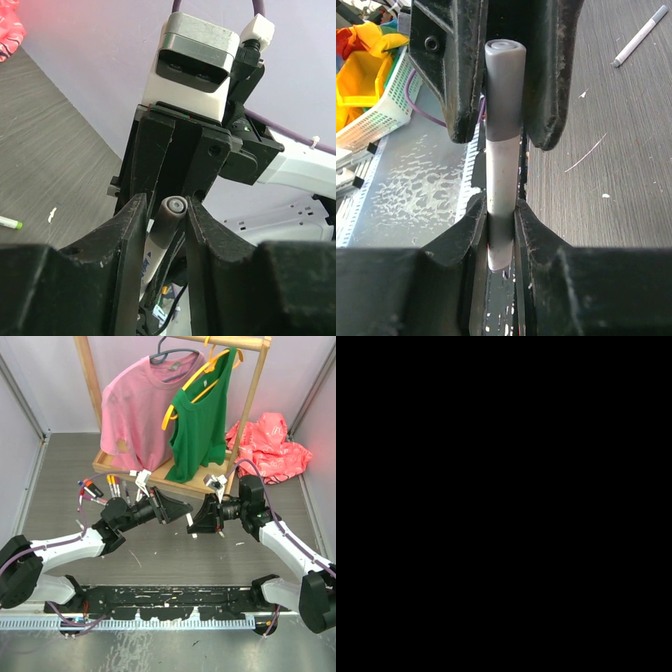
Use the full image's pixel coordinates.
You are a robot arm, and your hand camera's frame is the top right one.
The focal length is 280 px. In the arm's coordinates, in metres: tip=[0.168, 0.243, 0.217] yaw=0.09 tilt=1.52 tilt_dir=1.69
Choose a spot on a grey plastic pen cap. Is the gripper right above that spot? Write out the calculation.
Grey plastic pen cap: at (505, 77)
Going straight down, the gripper lands at: (602, 287)
Gap right in the image ≈ 0.044 m, after correcting for the viewing angle (in raw pixels, the point is left of the landing spot)
Gap up in the image ≈ -0.004 m
Image right, in the arm's axes = (cos(yaw), sin(yaw)) = (cos(0.09), sin(0.09)) = (0.996, 0.090)
Image up, in the arm's axes = (-sin(yaw), cos(yaw)) = (-0.090, 0.996)
Move = gap right × image right + gap up × image up = 0.044 × (0.996, 0.090) + (-0.004) × (-0.090, 0.996) = (0.044, 0.000) m
Target = tip + move = (0.168, 0.243) + (0.044, 0.000) = (0.212, 0.243) m
Length of the move = √(0.044² + 0.000²) = 0.044 m
Lined up (within 0.02 m)? 0.044 ≥ 0.02, so no
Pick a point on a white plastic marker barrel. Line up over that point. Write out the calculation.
White plastic marker barrel: at (502, 171)
Going straight down, the gripper lands at: (602, 287)
Gap right in the image ≈ 0.024 m, after correcting for the viewing angle (in raw pixels, the point is left of the landing spot)
Gap up in the image ≈ -0.012 m, after correcting for the viewing angle (in raw pixels, the point is above the landing spot)
Image right, in the arm's axes = (cos(yaw), sin(yaw)) = (cos(0.09), sin(0.09)) = (0.996, 0.090)
Image up, in the arm's axes = (-sin(yaw), cos(yaw)) = (-0.090, 0.996)
Move = gap right × image right + gap up × image up = 0.024 × (0.996, 0.090) + (-0.012) × (-0.090, 0.996) = (0.025, -0.010) m
Target = tip + move = (0.168, 0.243) + (0.025, -0.010) = (0.193, 0.233) m
Length of the move = √(0.025² + (-0.010)²) = 0.027 m
Lined up already (within 0.02 m)? 0.027 ≥ 0.02, so no
